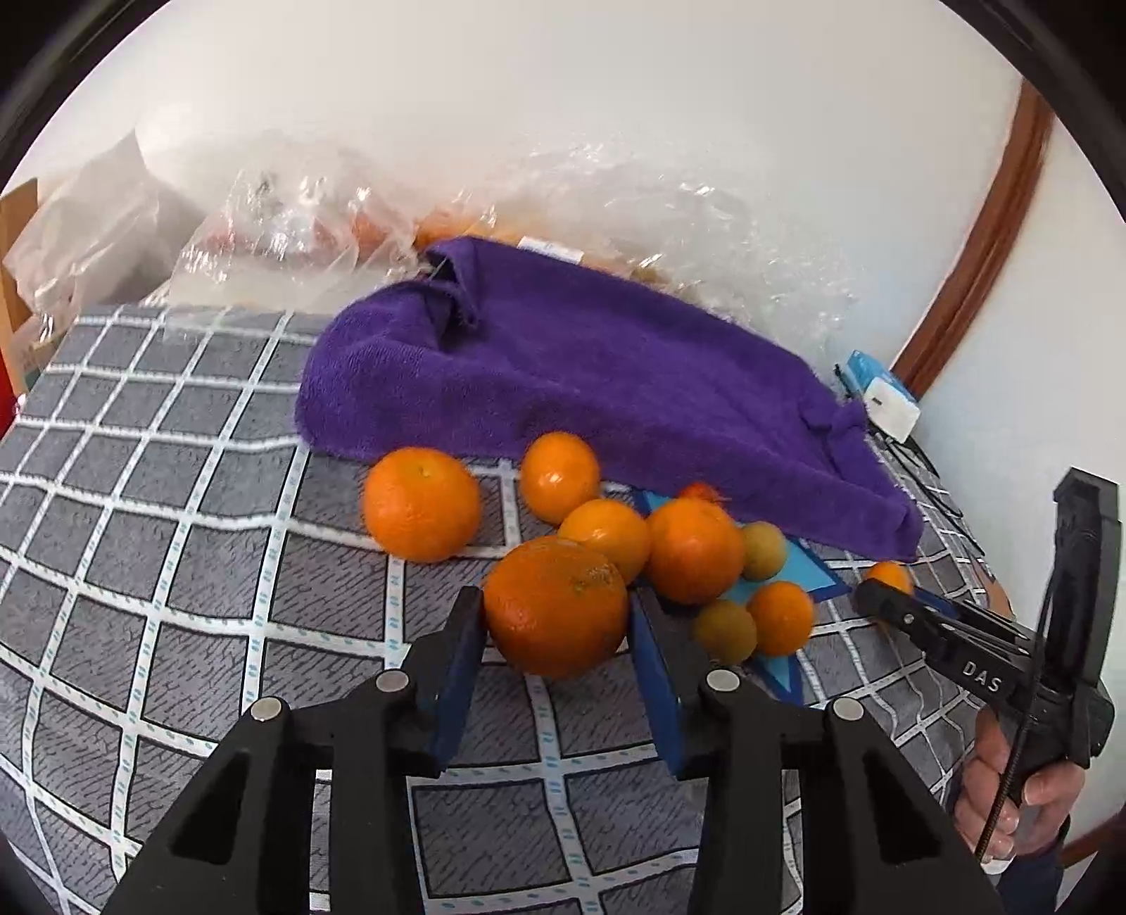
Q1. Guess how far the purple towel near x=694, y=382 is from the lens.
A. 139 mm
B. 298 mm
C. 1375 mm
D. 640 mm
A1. B.

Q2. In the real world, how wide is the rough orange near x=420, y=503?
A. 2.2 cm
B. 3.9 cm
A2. B.

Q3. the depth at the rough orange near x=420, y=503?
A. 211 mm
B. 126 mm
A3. B.

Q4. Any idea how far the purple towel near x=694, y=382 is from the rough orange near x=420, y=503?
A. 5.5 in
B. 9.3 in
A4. B.

